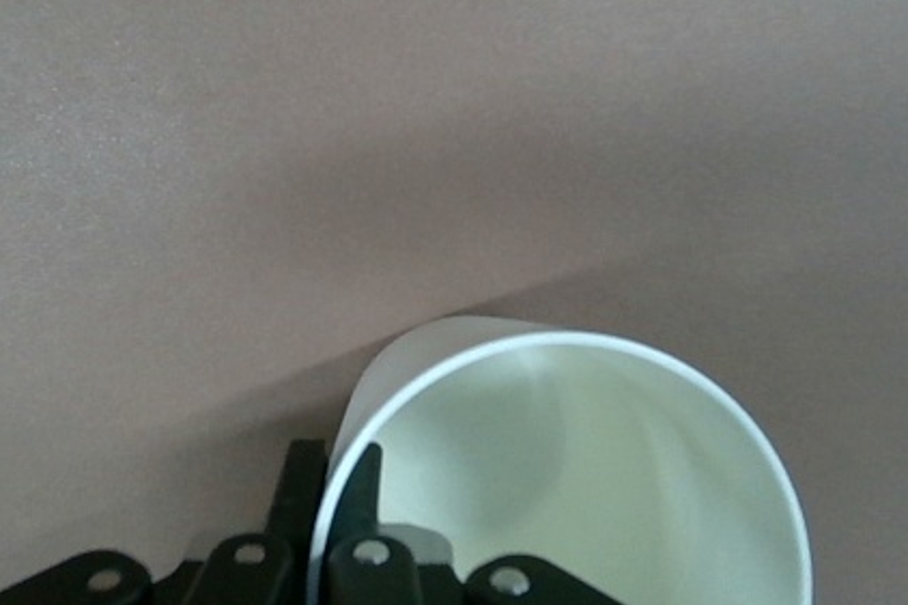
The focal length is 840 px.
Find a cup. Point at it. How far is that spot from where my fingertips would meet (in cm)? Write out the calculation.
Where the fingertips would meet: pixel (331, 520), depth ≈ 16.4 cm
Cup: pixel (592, 519), depth ≈ 19.1 cm
Forward = object depth - fingertip depth = 19.1 - 16.4 = 2.7 cm
Right of the fingertips ≈ 5.9 cm
Down from the fingertips ≈ 1.0 cm
Distance = √(forward² + right² + down²) = √(2.7² + 5.9² + 1.0²) = 6.6 cm
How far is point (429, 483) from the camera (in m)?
0.20
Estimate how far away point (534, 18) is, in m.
0.20
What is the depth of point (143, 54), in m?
0.19
